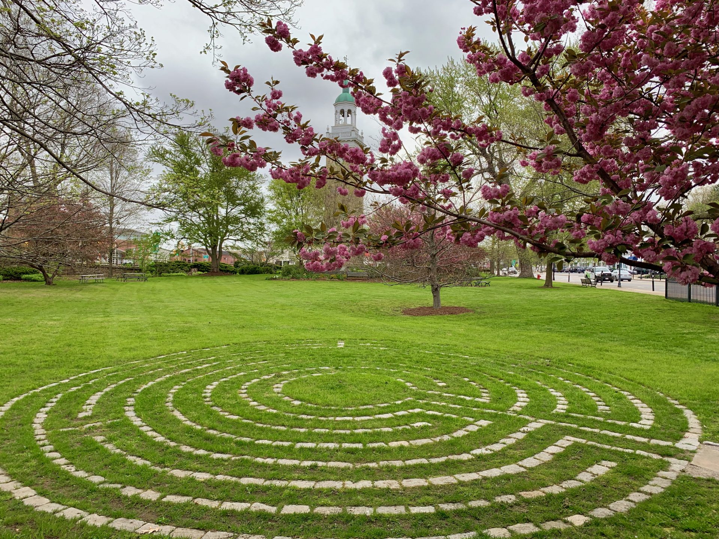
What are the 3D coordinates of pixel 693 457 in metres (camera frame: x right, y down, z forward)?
(3.51, 1.97, 4.51)

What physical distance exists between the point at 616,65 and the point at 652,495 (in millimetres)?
3899

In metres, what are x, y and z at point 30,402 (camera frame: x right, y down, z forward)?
(-4.81, 1.95, 6.27)

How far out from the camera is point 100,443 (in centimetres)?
485

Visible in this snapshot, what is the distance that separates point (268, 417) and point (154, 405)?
69.8 inches

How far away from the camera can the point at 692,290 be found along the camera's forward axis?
19156 millimetres

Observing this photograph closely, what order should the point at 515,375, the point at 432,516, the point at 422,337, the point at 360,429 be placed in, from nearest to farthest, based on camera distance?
the point at 432,516 < the point at 360,429 < the point at 515,375 < the point at 422,337

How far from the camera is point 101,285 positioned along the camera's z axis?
29438mm

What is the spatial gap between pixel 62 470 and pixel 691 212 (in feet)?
19.2

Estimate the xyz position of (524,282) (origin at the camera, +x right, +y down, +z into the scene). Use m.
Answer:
(13.98, 1.13, 36.44)

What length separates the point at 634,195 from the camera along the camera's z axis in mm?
3988

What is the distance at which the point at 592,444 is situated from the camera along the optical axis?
15.9 feet

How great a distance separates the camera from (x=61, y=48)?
5.08 m

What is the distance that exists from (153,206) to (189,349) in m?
5.40

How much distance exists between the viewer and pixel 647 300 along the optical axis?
19.7 metres

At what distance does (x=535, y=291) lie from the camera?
1081 inches

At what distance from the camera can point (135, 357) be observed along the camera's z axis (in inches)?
357

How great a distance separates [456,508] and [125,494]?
290 centimetres

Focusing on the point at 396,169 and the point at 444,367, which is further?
the point at 444,367

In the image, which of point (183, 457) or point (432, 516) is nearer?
point (432, 516)

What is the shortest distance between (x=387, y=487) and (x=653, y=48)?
420cm

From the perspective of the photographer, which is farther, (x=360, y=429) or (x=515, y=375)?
(x=515, y=375)

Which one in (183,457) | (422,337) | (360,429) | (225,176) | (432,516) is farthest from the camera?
(225,176)
